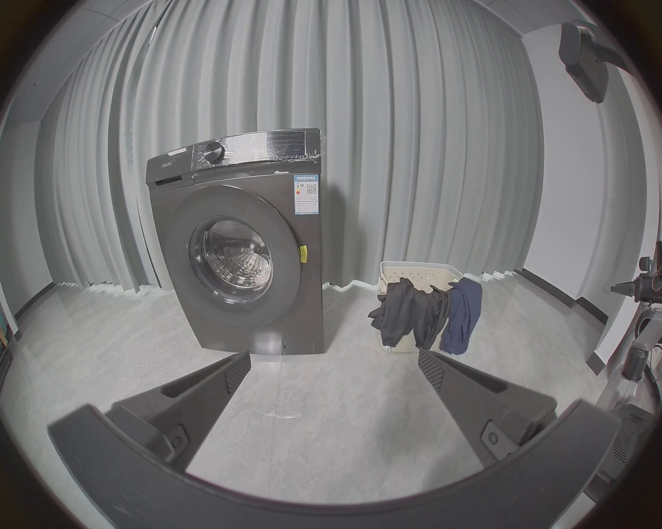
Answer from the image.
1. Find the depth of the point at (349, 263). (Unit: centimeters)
Estimated at 118.9cm.
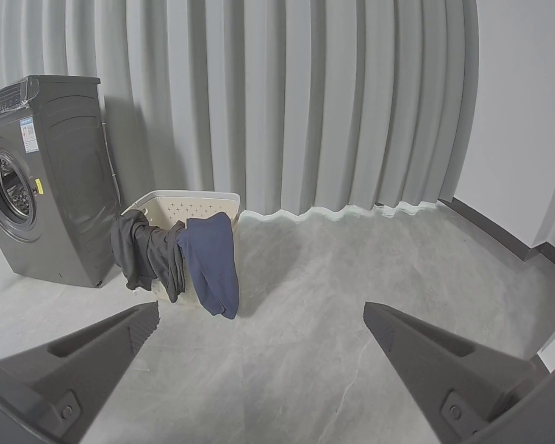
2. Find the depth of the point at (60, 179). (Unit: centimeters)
Estimated at 52.9cm.
